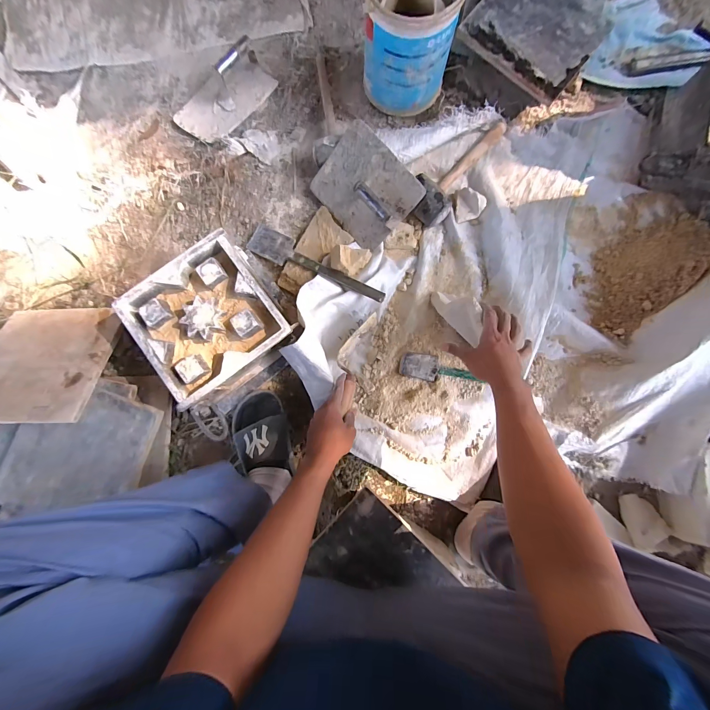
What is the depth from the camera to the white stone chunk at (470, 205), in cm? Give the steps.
Opposite edges: (470, 187), (470, 221)
Physical size across the line of sight: about 7.4 cm
Size in the image = 221 - 187 = 34 px
Focal length: about 300 px
Distance from the camera = focal length * physical size / size in the image = 300 * 7.4 / 34 = 65.3 cm
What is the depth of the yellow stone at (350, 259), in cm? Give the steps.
Opposite edges: (332, 249), (366, 266)
Physical size across the line of sight: about 7.6 cm
Size in the image = sqrt((366 - 332)^2 + (266 - 249)^2) = 38 px
Distance from the camera = focal length * physical size / size in the image = 300 * 7.6 / 38 = 60.0 cm
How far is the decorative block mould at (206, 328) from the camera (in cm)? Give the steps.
Opposite edges: (166, 263), (245, 383)
Physical size across the line of sight: about 25.9 cm
Size in the image = sqrt((245 - 166)^2 + (383 - 263)^2) = 144 px
Distance from the camera = focal length * physical size / size in the image = 300 * 25.9 / 144 = 54.0 cm
